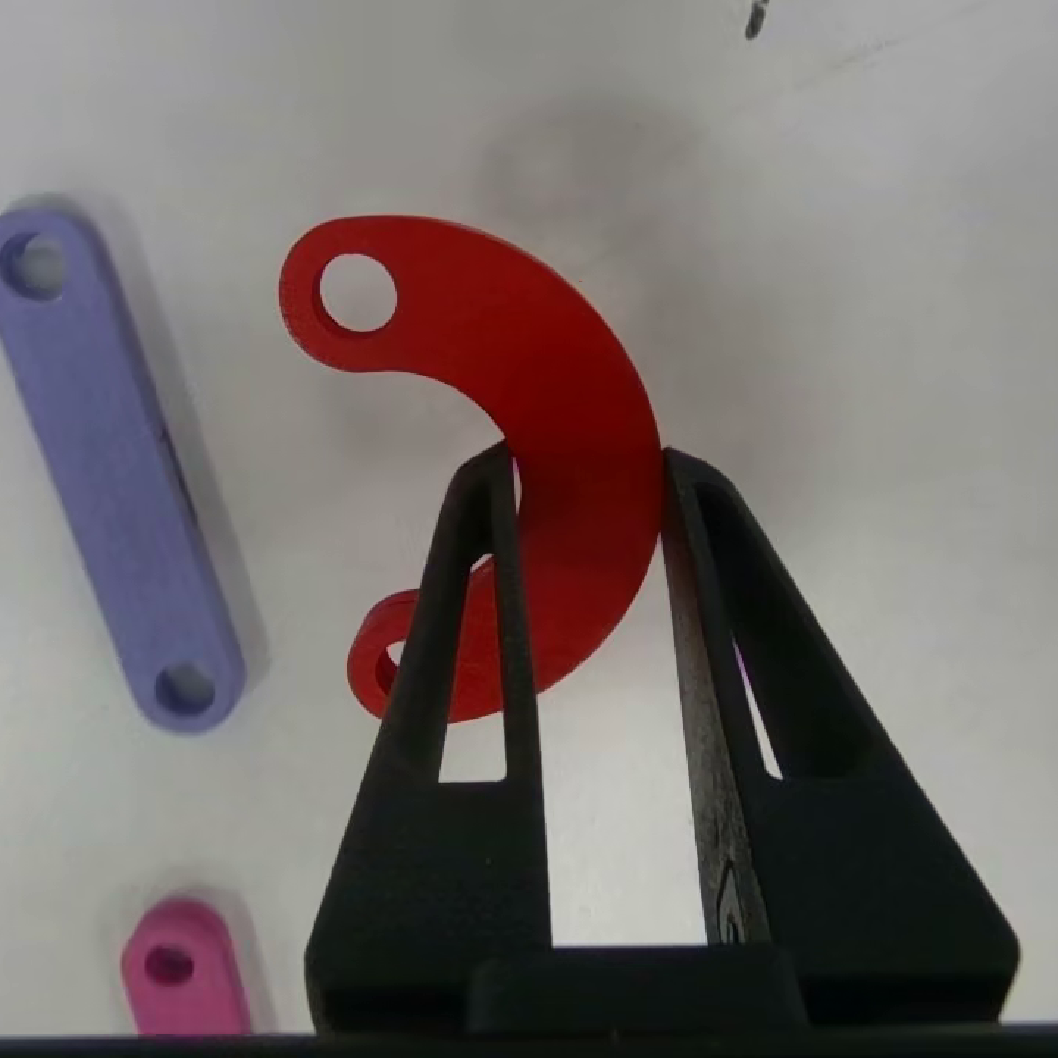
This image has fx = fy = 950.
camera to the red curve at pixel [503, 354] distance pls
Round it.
12 cm or so.
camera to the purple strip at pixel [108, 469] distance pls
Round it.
15 cm or so.
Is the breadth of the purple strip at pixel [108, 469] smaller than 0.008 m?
no
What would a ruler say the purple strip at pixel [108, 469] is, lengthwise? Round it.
It's about 9 cm long.
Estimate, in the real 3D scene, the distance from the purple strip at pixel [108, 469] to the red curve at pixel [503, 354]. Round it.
Around 7 cm, point to point.
